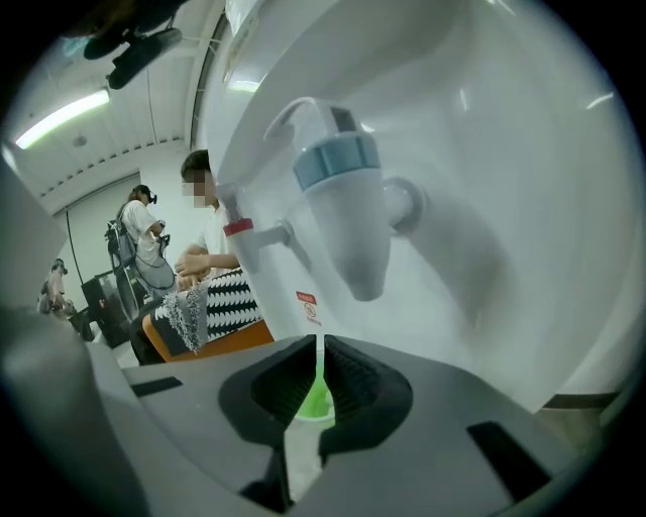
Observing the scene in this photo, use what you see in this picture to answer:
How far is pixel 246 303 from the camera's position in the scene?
18.96 inches

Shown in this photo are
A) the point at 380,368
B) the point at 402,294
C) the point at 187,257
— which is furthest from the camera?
the point at 187,257

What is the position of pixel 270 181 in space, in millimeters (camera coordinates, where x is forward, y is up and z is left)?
(134, 76, 49)

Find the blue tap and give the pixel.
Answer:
(346, 208)

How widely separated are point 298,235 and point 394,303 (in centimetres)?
9.5

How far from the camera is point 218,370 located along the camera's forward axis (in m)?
0.049

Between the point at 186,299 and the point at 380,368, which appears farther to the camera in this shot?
the point at 186,299

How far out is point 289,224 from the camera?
137 millimetres

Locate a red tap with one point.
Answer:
(236, 226)

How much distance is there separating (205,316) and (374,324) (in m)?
0.508

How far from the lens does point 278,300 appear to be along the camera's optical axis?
0.663ft

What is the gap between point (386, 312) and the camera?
0.324 ft

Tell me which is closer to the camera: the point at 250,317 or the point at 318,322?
the point at 318,322

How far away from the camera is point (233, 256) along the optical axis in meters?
0.561

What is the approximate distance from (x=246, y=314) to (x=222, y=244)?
34.2 cm

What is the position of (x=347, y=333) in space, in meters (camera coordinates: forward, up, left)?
(0.136, -0.070, -0.025)

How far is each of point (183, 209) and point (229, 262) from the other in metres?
2.016

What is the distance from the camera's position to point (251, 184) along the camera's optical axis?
15.7cm

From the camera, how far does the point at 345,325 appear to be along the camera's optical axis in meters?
0.134
